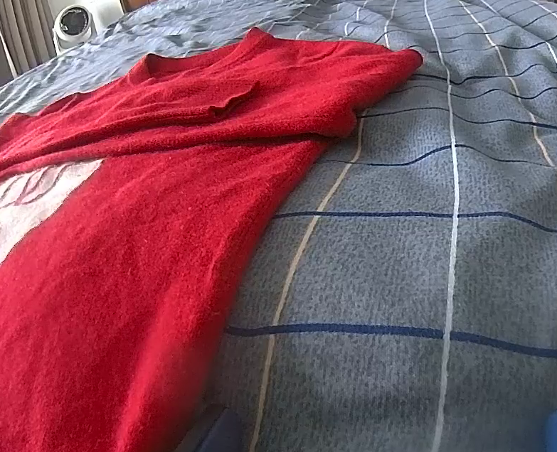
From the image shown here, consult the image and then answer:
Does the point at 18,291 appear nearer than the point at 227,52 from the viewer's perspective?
Yes

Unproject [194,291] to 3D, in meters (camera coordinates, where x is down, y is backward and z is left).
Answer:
(0.018, -0.124, 0.025)

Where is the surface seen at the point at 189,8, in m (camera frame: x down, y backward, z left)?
(-0.715, -1.304, 0.328)

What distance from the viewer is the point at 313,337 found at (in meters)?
0.107

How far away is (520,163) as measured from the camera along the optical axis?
6.55 inches

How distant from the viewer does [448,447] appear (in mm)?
75

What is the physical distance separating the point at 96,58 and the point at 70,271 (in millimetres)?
850

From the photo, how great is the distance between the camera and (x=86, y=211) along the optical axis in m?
0.191

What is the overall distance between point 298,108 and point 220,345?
0.145 m

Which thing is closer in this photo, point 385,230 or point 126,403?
point 126,403

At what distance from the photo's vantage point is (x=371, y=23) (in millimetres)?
461

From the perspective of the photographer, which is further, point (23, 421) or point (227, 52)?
point (227, 52)

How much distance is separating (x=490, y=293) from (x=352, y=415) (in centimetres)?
4.7

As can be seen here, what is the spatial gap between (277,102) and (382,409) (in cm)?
19.5

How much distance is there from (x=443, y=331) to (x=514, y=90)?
0.736ft

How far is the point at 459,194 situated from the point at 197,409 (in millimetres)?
115

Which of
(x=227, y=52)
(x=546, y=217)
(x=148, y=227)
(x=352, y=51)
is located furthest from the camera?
(x=227, y=52)

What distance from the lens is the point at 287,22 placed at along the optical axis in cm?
52.0

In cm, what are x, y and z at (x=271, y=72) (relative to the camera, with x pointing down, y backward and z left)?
(-11.1, -30.5, 0.9)

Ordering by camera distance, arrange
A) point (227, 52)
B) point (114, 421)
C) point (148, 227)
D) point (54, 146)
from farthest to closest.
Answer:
point (227, 52)
point (54, 146)
point (148, 227)
point (114, 421)

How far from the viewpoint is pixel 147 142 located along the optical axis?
0.773 feet

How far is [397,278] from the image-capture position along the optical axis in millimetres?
115

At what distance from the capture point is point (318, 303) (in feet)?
0.379
